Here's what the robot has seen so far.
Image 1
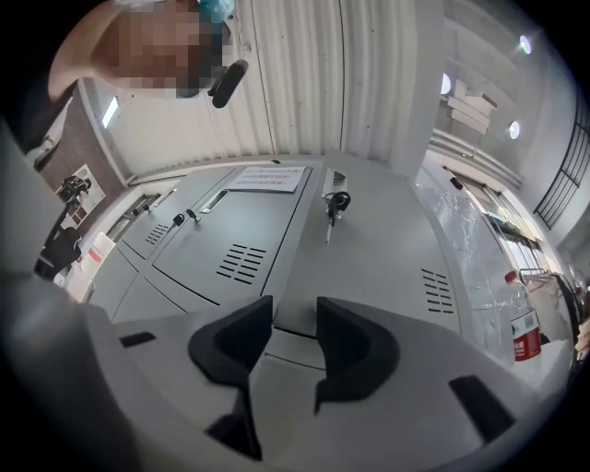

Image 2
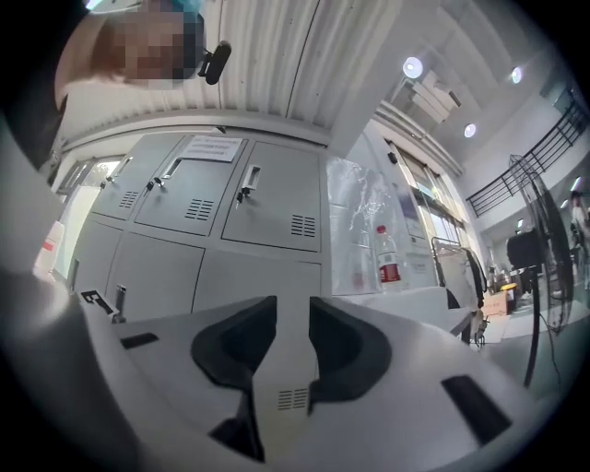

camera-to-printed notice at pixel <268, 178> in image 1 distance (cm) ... 39
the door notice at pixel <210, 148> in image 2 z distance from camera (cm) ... 43
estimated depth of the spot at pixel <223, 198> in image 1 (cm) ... 34
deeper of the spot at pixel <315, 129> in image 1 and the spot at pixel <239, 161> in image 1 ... spot at pixel <239, 161> in image 1
